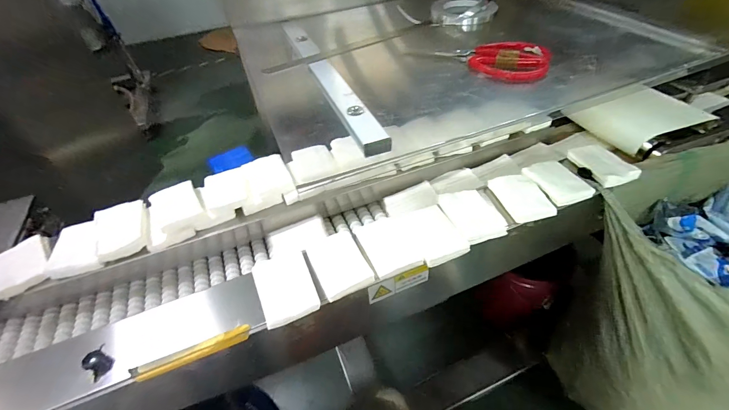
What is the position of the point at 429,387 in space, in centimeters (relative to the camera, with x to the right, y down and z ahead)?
(26.9, 74.9, 135.0)

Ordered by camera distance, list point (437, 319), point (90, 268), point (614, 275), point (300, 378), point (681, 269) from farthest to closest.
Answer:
point (437, 319) → point (300, 378) → point (614, 275) → point (681, 269) → point (90, 268)

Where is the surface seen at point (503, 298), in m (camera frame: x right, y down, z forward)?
(0.540, 0.364, 1.280)

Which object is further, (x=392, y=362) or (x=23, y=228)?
(x=392, y=362)

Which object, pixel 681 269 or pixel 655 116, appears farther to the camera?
pixel 655 116

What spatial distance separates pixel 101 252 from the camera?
515 mm

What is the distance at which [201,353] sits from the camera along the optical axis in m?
0.423

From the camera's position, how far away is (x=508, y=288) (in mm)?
1266

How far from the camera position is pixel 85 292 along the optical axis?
1.915 feet

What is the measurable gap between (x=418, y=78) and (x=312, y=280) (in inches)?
18.96

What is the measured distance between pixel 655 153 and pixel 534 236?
0.579 meters

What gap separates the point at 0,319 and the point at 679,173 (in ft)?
4.222

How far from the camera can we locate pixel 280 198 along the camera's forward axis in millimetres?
610

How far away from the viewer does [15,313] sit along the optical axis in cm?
55.6

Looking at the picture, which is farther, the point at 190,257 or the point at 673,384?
the point at 673,384

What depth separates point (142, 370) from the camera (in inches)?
16.17

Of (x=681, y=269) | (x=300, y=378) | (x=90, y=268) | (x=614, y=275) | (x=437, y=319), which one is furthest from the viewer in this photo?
(x=437, y=319)

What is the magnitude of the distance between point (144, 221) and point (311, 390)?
0.970m

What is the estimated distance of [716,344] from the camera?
23.98 inches

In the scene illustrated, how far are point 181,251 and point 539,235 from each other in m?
1.090

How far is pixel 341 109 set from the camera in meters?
0.382

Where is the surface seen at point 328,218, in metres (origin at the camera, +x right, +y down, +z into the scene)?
(-0.074, 0.028, 0.674)

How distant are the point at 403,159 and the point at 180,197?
42.3 centimetres
